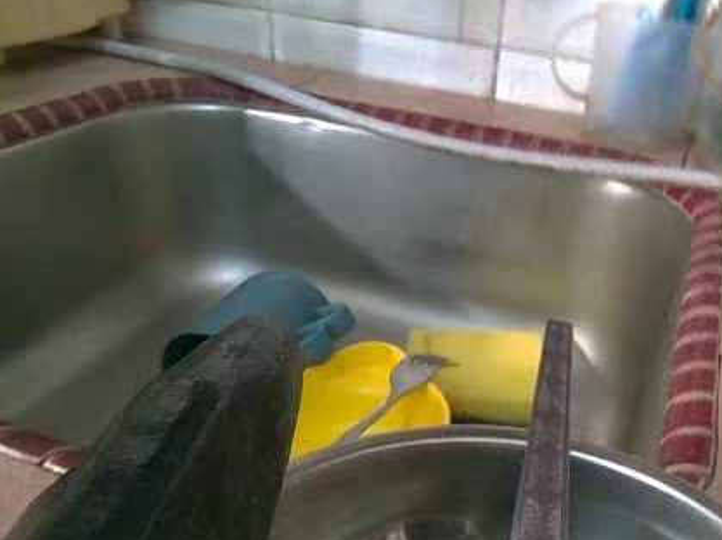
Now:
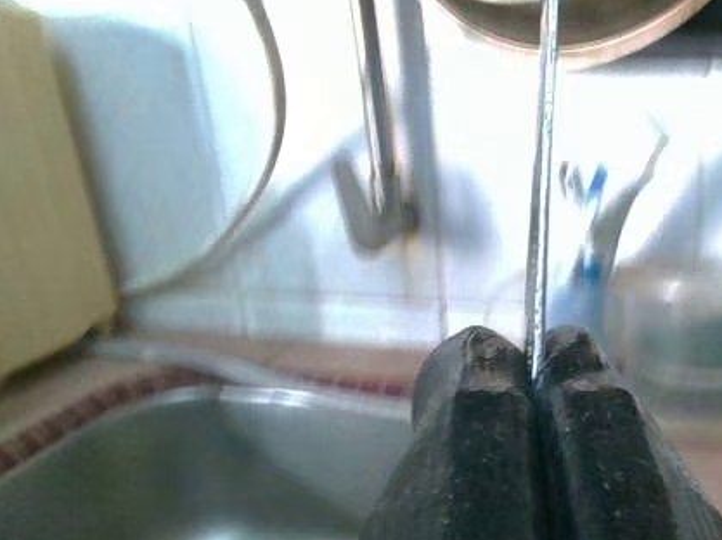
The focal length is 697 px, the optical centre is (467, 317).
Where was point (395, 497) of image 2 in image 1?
on the gripper
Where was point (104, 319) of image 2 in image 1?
[114, 15]
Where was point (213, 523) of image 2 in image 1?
[225, 253]
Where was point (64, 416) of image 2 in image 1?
[77, 101]
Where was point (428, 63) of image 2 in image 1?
out of view
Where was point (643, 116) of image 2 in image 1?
out of view
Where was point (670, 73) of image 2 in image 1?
out of view
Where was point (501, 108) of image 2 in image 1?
out of view
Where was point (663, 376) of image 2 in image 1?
out of view
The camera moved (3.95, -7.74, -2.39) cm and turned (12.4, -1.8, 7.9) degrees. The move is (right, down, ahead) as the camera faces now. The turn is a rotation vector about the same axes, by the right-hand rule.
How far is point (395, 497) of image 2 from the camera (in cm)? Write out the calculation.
In image 1: it moves with the camera, so can't triangulate
Depth ≈ 6.4 cm
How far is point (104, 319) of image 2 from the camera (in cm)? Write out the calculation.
In image 1: (114, 15)
Lens distortion: small
Corrected for the turn = (114, 15) rotated by (-12.4, 1.8, -7.9) degrees = (135, 229)
Parallax in y = 229 − 319 = -90 px
Pixels from centre = 229 − 317 = -88 px
Depth = (focal length × move down − pixels from centre × move ahead) ÷ parallax = (697 × (-7.74) − (-88) × (-2.39)) ÷ (-90) = (-5394.78 − 210.32) ÷ (-90) = -5605.1 ÷ (-90) = 62.3 cm
